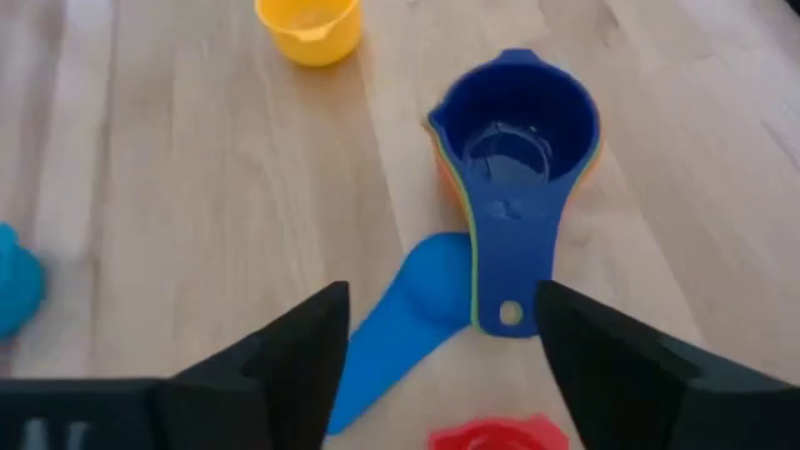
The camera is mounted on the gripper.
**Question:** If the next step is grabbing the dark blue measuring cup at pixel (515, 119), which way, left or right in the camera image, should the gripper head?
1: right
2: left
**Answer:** 1: right

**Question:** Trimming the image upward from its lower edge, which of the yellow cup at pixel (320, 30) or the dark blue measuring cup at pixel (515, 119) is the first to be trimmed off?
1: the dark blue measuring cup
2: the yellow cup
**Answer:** 1: the dark blue measuring cup

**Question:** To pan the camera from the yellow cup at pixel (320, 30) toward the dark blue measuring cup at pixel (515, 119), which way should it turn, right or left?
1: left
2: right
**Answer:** 2: right

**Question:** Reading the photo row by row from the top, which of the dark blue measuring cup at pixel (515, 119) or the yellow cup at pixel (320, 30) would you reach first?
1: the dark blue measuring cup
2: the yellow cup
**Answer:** 2: the yellow cup

